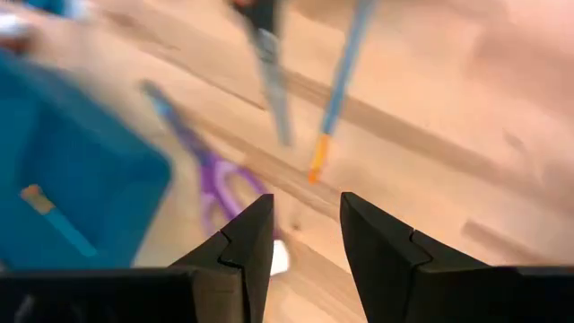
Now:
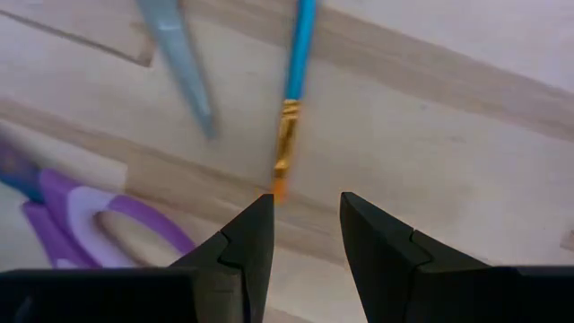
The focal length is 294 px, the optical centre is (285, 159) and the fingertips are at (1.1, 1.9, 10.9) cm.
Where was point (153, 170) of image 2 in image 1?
[257, 158]
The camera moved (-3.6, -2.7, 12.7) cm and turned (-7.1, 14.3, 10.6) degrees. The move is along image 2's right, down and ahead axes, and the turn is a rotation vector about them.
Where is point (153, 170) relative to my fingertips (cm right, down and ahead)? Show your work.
In image 1: (257, 158)
Lens distortion: small
With the camera's turn undone = (257, 158) rotated by (7.1, -14.3, -10.6) degrees = (176, 133)
Parallax in y = 133 - 170 = -37 px
Pixels from centre = 133 - 159 = -26 px
Depth = (focal length * move down - pixels from centre * move ahead) / parallax = (294 * (-2.7) - (-26) * 12.7) / (-37) = (-793.8 - (-330.2)) / (-37) = -463.6 / (-37) = 12.5 cm
Right of the camera = (x - centre x) * depth / focal length = (153 - 285) * 12.5 / 294 = -5.6 cm
Down from the camera = (y - centre y) * depth / focal length = (170 - 159) * 12.5 / 294 = 0.5 cm
Offset = (right, down, depth) - fingertips = (-5.6, 0.5, 12.5) - (1.1, 1.9, 10.9) = (-6.7, -1.4, 1.6) cm
Between the fingers? no
